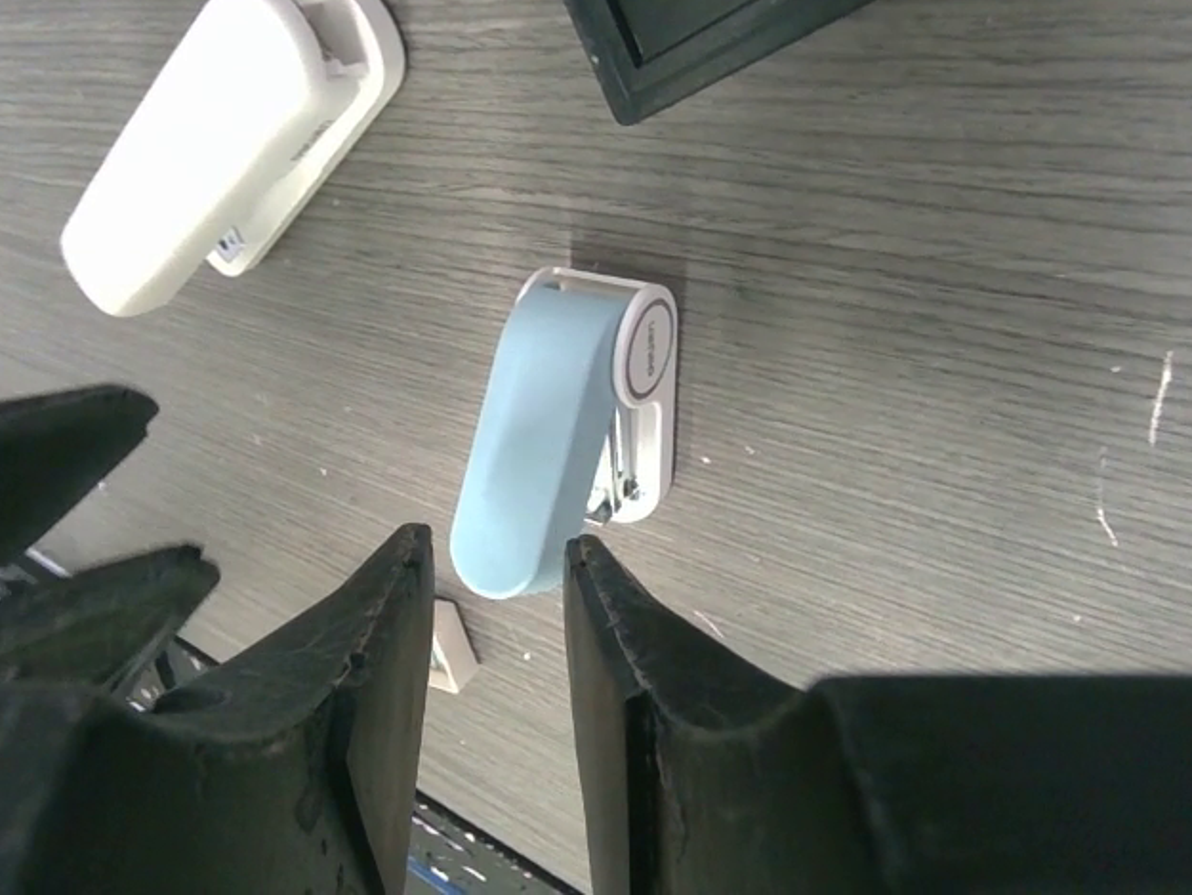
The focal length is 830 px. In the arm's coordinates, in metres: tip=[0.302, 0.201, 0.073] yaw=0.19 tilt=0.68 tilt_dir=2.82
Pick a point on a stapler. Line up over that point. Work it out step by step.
Stapler: at (283, 69)
Where the gripper would land: (541, 507)
Offset right in the picture: about -0.069 m
Offset up in the picture: about 0.071 m
Picture right, in the arm's axes = (cos(yaw), sin(yaw)) = (cos(0.19), sin(0.19)) = (0.982, 0.189)
Picture up, in the arm's axes = (-sin(yaw), cos(yaw)) = (-0.189, 0.982)
Move = offset right * picture right + offset up * picture up = -0.069 * (0.982, 0.189) + 0.071 * (-0.189, 0.982) = (-0.081, 0.057) m
Target = tip + move = (0.302, 0.201) + (-0.081, 0.057) = (0.221, 0.258) m
Length of the move = sqrt((-0.081)^2 + 0.057^2) = 0.099 m
Lined up already (within 0.02 m)? 0.099 >= 0.02, so no
